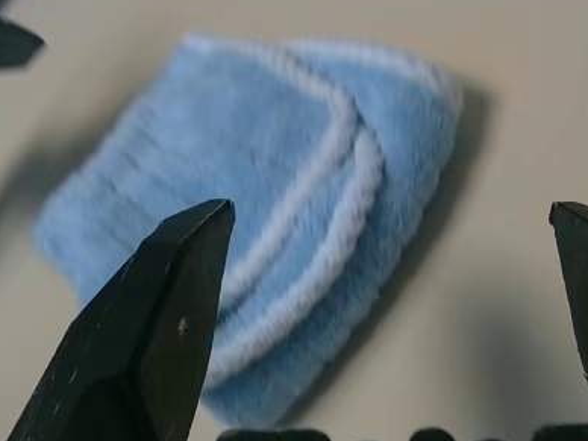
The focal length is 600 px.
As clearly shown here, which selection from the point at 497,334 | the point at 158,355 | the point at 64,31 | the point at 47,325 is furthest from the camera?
the point at 64,31

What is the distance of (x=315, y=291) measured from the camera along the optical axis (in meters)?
0.166

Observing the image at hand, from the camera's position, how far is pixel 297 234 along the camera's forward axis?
0.177m

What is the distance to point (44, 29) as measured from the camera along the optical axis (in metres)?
0.499

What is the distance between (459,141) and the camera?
178 millimetres

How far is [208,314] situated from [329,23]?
17.3cm

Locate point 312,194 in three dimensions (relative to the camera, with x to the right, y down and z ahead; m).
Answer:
(0.006, -0.008, 0.177)

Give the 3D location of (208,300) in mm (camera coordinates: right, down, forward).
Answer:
(-15, 14, 110)

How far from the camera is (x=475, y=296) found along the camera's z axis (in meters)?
0.152

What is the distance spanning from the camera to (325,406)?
16.6 centimetres

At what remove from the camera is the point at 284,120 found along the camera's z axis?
0.652ft

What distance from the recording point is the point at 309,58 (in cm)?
20.2

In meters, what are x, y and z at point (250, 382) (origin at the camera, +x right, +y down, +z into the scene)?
(-0.012, 0.046, 0.176)

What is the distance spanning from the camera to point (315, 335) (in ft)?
0.558

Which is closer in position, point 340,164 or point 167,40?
point 340,164

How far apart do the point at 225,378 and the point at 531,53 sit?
0.436ft

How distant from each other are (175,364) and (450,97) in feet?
0.373

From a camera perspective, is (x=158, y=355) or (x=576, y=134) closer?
(x=158, y=355)

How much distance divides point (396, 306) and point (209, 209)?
0.070m

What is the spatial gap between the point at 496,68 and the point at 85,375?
153 millimetres

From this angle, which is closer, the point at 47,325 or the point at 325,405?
the point at 325,405

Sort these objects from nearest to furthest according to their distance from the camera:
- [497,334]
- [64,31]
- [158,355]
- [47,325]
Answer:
[158,355] < [497,334] < [47,325] < [64,31]

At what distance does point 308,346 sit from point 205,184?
74 mm
